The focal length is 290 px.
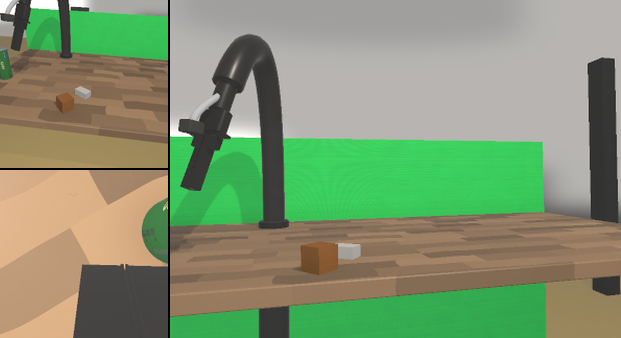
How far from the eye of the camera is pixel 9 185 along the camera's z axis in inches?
9.12

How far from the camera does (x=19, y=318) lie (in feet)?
0.772

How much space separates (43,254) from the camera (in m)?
0.234

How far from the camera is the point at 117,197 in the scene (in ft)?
0.771

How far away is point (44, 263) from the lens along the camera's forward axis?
0.770ft
